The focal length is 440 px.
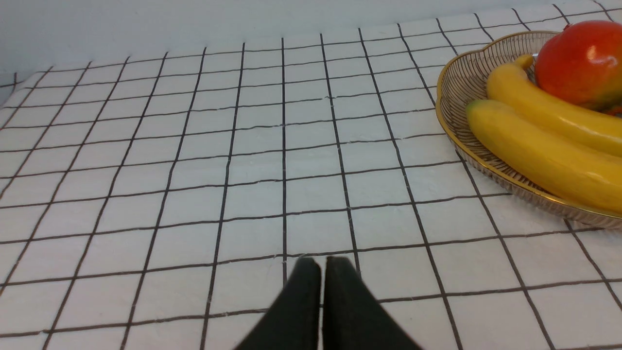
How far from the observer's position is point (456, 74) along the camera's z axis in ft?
1.28

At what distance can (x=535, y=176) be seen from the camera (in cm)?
30.6

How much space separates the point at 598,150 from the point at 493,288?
0.12 meters

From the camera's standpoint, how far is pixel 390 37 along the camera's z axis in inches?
19.50

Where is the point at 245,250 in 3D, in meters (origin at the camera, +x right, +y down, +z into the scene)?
(-0.046, 0.047, 0.297)

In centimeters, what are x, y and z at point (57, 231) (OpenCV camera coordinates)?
(-18.8, 3.8, 32.5)

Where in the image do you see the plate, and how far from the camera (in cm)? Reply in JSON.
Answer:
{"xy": [452, 121], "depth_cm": 36.1}

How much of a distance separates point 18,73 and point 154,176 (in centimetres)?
28.9

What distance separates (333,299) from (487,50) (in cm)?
37.5

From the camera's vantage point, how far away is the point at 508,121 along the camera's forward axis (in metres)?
0.32

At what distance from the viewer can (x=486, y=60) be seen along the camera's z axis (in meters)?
0.40

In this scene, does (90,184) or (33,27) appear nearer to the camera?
(90,184)

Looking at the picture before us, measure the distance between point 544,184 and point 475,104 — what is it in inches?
3.45

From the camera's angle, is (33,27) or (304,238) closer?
(304,238)

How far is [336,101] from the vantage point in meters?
0.41

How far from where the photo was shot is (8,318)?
0.27m

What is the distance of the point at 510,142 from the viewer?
315 mm

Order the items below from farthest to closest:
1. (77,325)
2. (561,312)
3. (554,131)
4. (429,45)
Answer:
(429,45) → (554,131) → (77,325) → (561,312)
